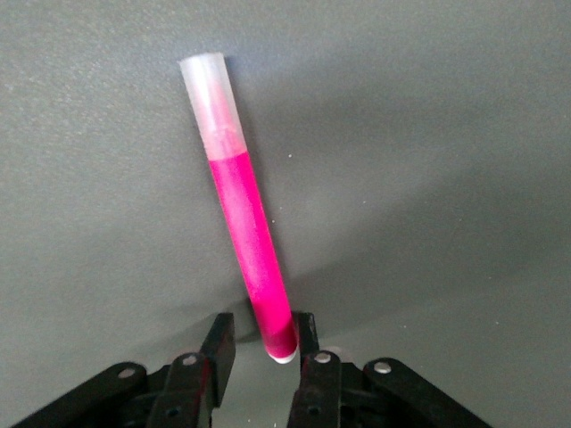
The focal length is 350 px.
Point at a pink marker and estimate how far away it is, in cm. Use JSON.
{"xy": [205, 73], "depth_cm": 12.0}
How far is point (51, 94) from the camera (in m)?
0.127
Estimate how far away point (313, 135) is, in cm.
13.8
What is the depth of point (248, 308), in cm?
16.2
